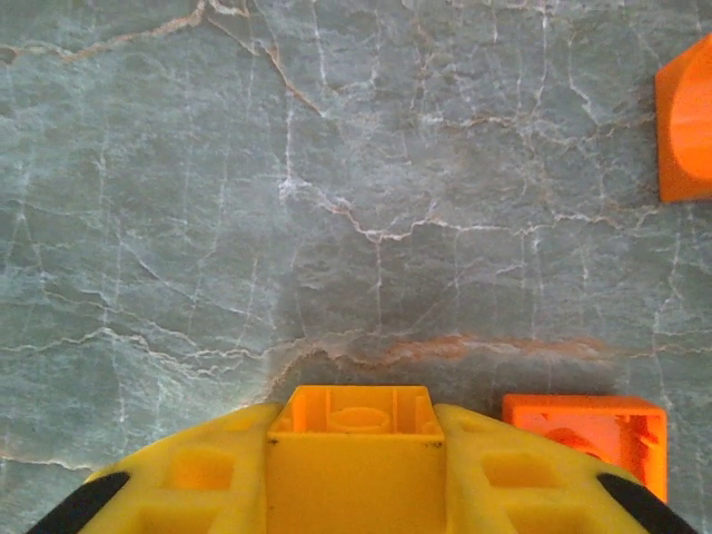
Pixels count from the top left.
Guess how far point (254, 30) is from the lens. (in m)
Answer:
about 0.112 m
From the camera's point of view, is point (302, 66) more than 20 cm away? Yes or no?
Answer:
no
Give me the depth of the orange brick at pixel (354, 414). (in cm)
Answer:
about 9.2 cm
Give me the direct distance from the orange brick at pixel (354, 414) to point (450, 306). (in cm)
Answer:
about 3.6 cm
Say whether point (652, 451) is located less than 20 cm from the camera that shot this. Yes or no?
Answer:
yes
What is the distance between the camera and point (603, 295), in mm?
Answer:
about 105 mm
